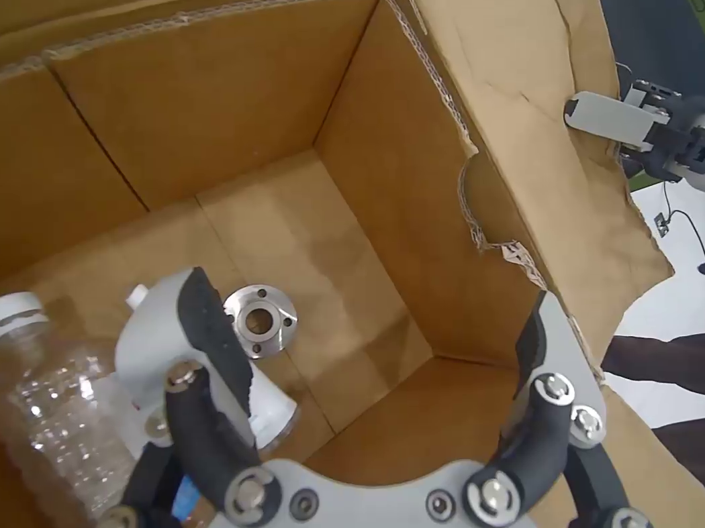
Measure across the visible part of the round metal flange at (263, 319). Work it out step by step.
Real size ≈ 5.4 cm
Edge pixels: (247, 286), (279, 350)
Size in pixels = √((279 − 247)² + (350 − 286)²) = 72 px
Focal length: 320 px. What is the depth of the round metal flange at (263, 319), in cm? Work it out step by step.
Depth = focal length × real size ÷ size in pixels = 320 × 5.4 ÷ 72 = 24.0 cm
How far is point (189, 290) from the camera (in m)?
0.10
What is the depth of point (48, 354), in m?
0.17
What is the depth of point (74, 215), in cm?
18.3
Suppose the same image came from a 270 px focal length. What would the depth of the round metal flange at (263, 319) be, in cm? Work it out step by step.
Depth = focal length × real size ÷ size in pixels = 270 × 5.4 ÷ 72 = 20.2 cm
